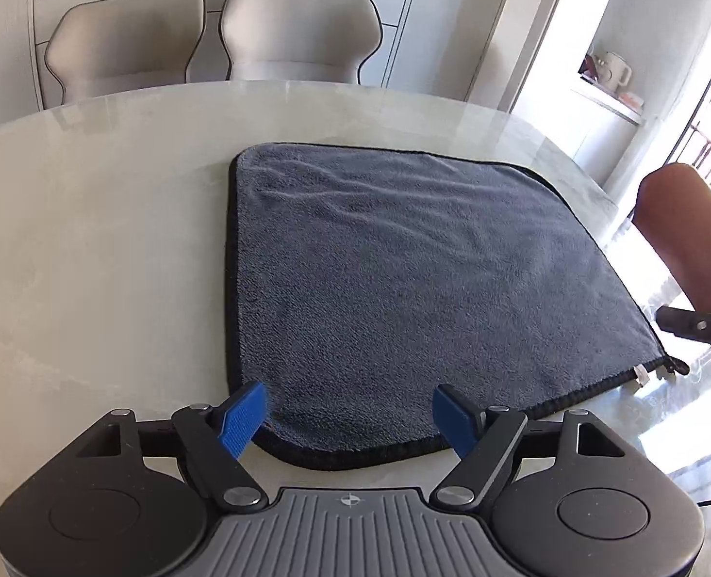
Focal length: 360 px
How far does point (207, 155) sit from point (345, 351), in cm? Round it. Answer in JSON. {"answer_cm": 21}
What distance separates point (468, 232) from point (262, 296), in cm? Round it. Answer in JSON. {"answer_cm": 17}
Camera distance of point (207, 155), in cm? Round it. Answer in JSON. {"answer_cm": 28}
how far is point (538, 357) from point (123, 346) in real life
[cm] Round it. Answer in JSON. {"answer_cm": 24}
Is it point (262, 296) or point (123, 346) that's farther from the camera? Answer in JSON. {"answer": "point (262, 296)"}
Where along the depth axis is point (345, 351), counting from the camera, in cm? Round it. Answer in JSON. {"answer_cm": 18}
